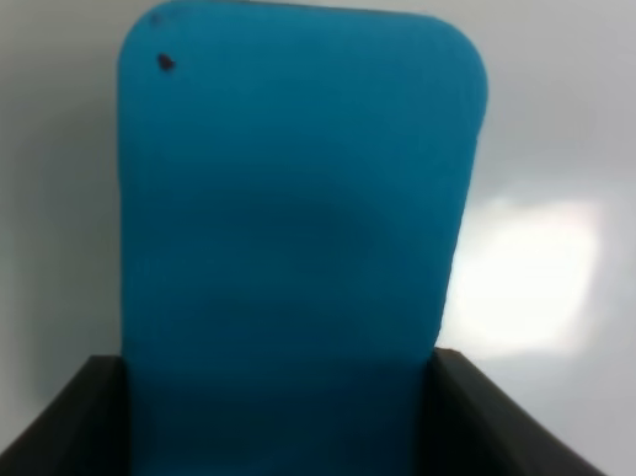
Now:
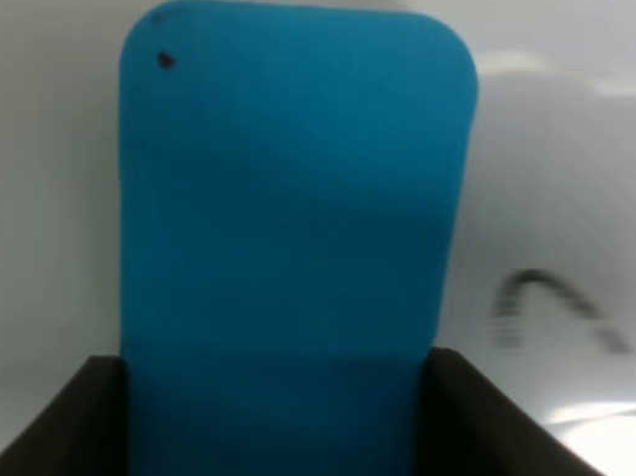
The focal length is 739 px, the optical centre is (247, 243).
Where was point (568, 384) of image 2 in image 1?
out of view
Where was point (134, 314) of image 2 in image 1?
moved
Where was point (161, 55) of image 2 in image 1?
moved
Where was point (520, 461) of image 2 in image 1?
on the gripper
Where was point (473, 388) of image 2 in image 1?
on the gripper
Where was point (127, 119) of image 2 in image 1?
moved
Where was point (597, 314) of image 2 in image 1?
out of view
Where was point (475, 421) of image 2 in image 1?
on the gripper
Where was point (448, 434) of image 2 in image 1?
on the gripper
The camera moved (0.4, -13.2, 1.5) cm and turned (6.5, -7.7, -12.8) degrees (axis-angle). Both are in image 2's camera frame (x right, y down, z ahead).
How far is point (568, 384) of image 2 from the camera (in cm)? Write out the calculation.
Same point in image 1: out of view, so can't triangulate
Estimated depth ~ 13.3 cm
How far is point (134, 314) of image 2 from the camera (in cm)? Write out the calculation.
Same point in image 1: it moved, so can't triangulate
Estimated depth ~ 10.9 cm
